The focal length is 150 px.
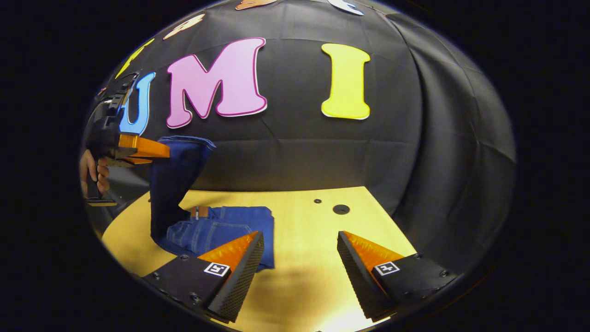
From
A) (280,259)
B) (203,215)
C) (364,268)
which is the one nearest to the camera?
(364,268)

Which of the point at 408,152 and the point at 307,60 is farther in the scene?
the point at 408,152

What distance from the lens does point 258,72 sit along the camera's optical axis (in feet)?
1.076

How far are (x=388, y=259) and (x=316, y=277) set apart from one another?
0.236 metres

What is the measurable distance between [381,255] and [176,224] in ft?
1.673

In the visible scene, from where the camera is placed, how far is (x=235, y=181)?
0.518 meters

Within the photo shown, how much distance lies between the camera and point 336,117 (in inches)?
16.25

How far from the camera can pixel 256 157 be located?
1.528ft

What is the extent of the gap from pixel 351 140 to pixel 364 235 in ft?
1.084

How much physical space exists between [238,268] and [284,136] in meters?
0.409

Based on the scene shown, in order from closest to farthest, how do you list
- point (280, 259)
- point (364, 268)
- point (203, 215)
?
point (364, 268) → point (280, 259) → point (203, 215)

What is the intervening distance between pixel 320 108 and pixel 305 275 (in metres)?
0.483

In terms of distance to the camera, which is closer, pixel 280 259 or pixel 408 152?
pixel 280 259

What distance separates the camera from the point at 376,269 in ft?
0.195

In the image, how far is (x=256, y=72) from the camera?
1.076 feet

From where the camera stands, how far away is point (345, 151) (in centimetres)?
47.0

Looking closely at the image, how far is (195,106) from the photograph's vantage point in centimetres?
35.0

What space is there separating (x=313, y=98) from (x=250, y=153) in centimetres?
27.2

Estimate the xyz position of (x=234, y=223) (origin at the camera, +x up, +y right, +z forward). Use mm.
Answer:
(-167, -166, 355)

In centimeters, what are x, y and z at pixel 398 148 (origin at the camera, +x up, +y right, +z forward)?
(9.2, 39.9, 47.1)

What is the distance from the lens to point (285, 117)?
40.7cm

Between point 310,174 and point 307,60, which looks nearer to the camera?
point 307,60

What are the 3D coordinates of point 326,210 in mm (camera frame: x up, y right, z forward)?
(-146, 94, 438)
